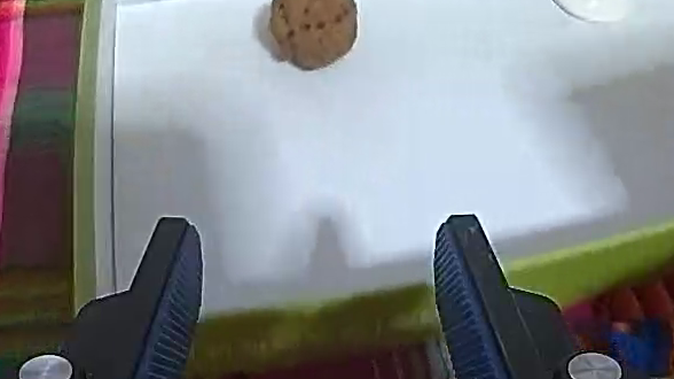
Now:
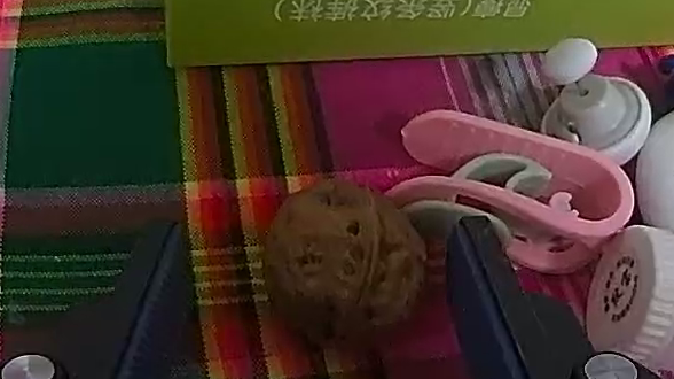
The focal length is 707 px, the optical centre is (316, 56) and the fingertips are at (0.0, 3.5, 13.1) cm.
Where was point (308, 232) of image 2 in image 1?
out of view
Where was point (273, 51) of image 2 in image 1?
[210, 366]
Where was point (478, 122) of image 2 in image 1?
out of view
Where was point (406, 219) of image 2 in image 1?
out of view
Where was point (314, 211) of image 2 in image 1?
out of view
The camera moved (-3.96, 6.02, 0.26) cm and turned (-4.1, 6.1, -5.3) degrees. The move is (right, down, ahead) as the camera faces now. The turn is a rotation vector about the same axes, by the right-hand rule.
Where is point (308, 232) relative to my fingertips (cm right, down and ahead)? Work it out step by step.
In image 1: out of view, so can't triangulate
Depth ~ 10.9 cm
Right of the camera = (x - centre x) * depth / focal length = (308 - 316) * 10.9 / 707 = -0.1 cm
Down from the camera = (y - centre y) * depth / focal length = (232 - 56) * 10.9 / 707 = 2.7 cm
Offset = (right, down, depth) - fingertips = (-0.1, 2.7, 10.9) - (0.0, 3.5, 13.1) = (-0.1, -0.8, -2.2) cm
Between the fingers? maybe
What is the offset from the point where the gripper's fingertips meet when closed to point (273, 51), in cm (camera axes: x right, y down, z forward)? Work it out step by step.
In image 1: (210, 366)
Lens distortion: too large to triangulate
Depth ~ 15.2 cm
Right of the camera = (x - centre x) * depth / focal length = (273 - 316) * 15.2 / 707 = -0.9 cm
Down from the camera = (y - centre y) * depth / focal length = (51 - 56) * 15.2 / 707 = -0.1 cm
Offset = (right, down, depth) - fingertips = (-0.9, -0.1, 15.2) - (0.0, 3.5, 13.1) = (-0.9, -3.6, 2.1) cm
Between the fingers? no
